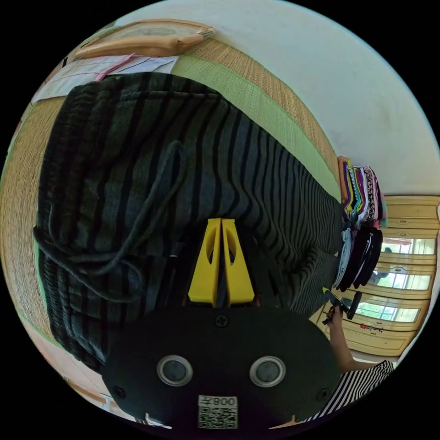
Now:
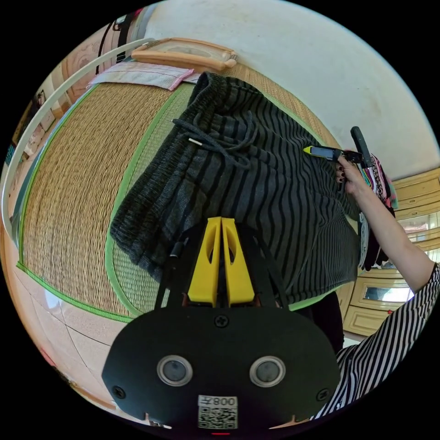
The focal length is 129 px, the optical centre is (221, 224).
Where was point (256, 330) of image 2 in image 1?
on the gripper
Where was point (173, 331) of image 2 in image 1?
on the gripper
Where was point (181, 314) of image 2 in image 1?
on the gripper
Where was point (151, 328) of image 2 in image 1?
on the gripper
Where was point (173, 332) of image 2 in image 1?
on the gripper
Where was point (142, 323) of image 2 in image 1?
on the gripper
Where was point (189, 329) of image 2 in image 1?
on the gripper
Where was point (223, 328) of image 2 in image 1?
on the gripper
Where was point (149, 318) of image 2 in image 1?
on the gripper
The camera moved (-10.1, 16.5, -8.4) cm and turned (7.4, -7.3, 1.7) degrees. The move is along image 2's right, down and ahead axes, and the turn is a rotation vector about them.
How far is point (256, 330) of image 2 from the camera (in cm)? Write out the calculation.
Same point in image 1: it moves with the camera, so can't triangulate
Depth ≈ 4.3 cm
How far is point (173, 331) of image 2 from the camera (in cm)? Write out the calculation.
Same point in image 1: it moves with the camera, so can't triangulate
Depth ≈ 4.2 cm
